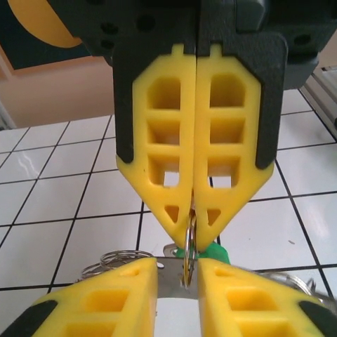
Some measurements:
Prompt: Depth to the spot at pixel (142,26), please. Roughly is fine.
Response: 9 cm

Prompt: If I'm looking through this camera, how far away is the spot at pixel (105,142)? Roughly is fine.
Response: 54 cm

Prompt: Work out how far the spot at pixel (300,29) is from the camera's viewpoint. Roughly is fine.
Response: 10 cm

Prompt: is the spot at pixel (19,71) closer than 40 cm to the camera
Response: No

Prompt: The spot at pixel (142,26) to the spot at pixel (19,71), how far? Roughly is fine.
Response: 68 cm

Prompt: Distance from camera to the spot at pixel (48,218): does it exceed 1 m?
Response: No

